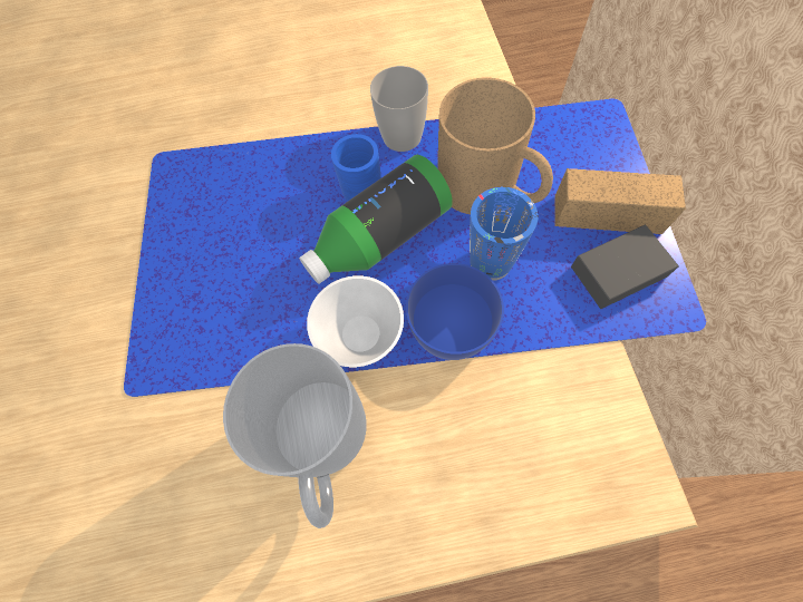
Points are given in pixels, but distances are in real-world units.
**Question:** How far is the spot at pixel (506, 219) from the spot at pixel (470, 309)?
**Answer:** approx. 3.5 inches

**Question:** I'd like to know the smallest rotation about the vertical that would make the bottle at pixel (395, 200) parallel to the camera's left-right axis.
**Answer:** approx. 39 degrees

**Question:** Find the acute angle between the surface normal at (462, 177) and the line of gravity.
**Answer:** approx. 90 degrees

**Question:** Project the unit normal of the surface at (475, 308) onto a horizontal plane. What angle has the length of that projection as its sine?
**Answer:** approx. 0 degrees

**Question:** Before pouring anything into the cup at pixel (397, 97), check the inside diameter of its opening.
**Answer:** approx. 2.2 inches

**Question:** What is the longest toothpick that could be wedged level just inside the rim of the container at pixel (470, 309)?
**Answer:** approx. 3.2 inches

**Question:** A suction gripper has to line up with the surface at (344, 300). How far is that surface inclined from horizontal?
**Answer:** approx. 59 degrees

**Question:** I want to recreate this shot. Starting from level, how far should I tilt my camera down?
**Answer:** approx. 67 degrees

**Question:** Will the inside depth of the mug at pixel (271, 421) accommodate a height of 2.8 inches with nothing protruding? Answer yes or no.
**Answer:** yes

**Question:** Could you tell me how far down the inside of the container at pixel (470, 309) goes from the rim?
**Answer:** approx. 1.3 inches

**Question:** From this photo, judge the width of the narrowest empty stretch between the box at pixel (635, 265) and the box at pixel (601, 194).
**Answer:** approx. 0.2 inches

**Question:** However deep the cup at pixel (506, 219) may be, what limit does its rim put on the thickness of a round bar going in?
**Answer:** approx. 1.8 inches

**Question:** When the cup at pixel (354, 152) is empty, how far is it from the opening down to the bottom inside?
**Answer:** approx. 2.1 inches

